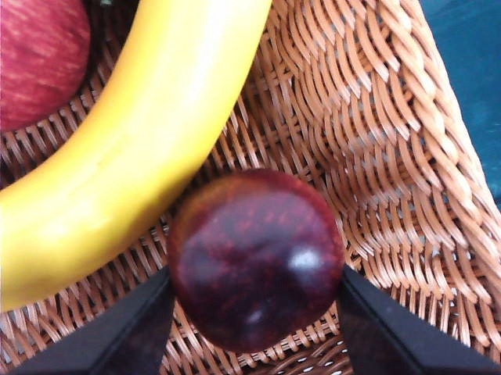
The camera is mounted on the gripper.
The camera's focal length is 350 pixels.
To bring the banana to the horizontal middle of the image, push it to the right.
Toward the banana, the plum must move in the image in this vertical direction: up.
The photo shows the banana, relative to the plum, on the left.
